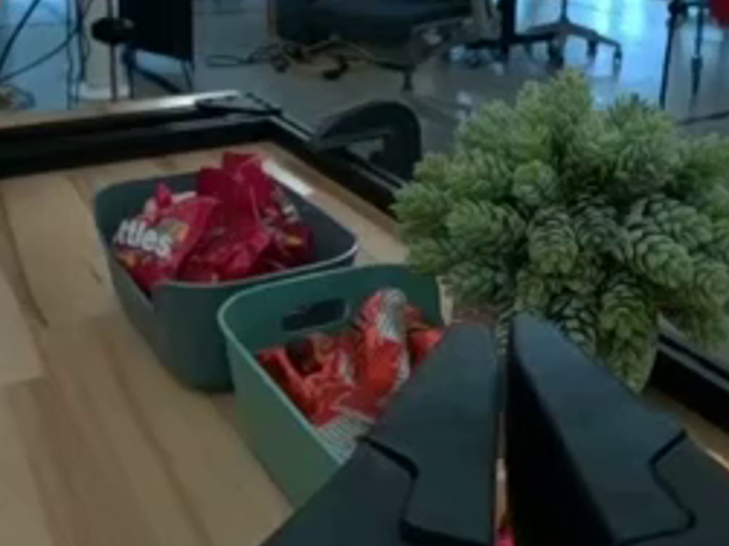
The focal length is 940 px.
Point <204, 477> has a depth from the camera of 0.388 metres.
The distance between the lens and point <79, 393> is 0.444 metres.
The estimated distance from point <56, 434> to point <474, 161> is 0.214 metres.
Point <448, 431> has a depth from the camera of 0.077 metres.
Point <573, 39> lies at roughly 4.655 metres from the camera.
Looking at point <56, 434> and point <646, 486>, the camera sits closer to point <646, 486>.
The distance from the camera to point <474, 161> is 0.382 metres.
